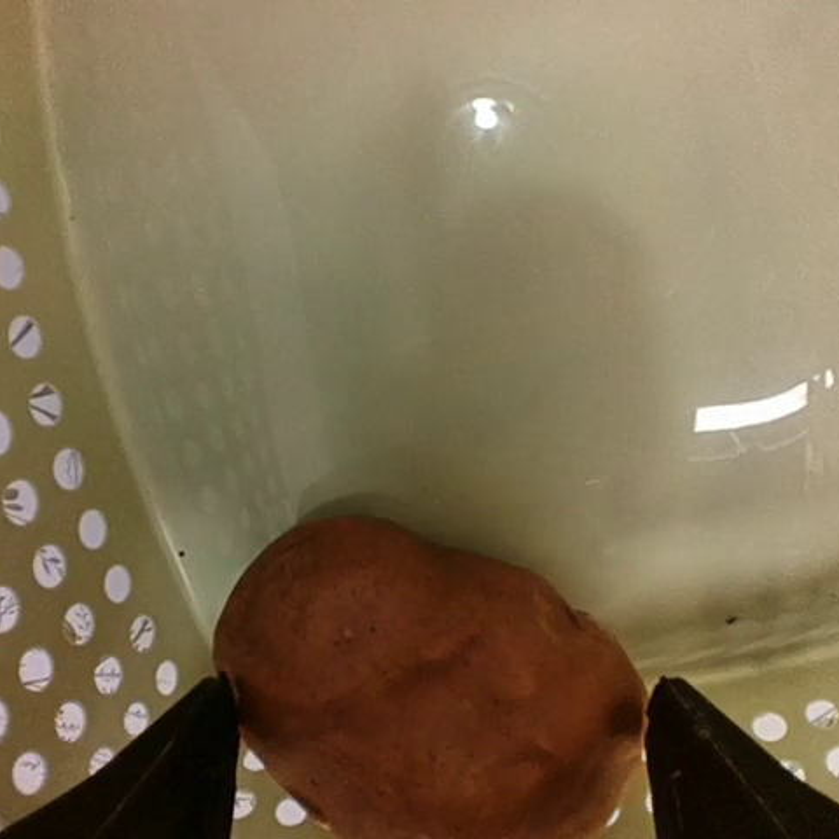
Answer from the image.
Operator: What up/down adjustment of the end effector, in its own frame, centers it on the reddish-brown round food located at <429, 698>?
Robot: up: 8 millimetres
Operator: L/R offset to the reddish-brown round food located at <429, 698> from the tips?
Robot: left: 2 millimetres
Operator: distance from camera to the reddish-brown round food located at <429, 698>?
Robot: 88 millimetres
